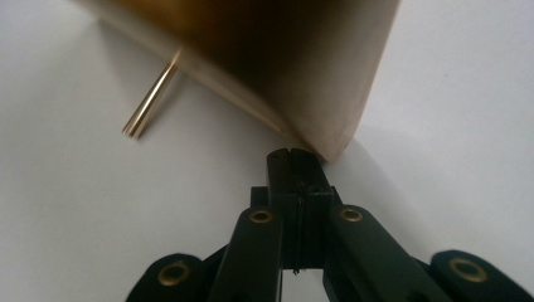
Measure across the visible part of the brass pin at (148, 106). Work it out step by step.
Real size ≈ 5.0 cm
Edge pixels: (128, 137), (178, 62)
Size in pixels = √((178 − 128)² + (137 − 62)²) = 90 px
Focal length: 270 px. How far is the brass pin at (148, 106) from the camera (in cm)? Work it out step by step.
Distance from the camera = focal length × real size ÷ size in pixels = 270 × 5.0 ÷ 90 = 15.0 cm
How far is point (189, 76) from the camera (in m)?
0.153
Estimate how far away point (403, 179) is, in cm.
12.8
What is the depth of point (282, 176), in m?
0.085
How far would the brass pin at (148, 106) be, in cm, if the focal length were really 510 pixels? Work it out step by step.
Distance from the camera = focal length × real size ÷ size in pixels = 510 × 5.0 ÷ 90 = 28.3 cm
